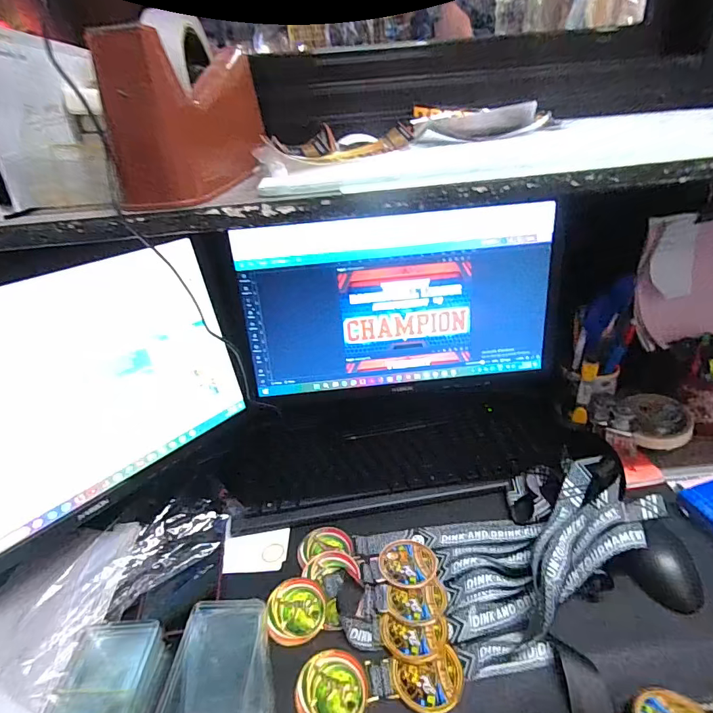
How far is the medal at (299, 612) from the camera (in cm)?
44.0
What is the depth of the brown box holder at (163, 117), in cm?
34.6
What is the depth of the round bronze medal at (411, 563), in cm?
47.8
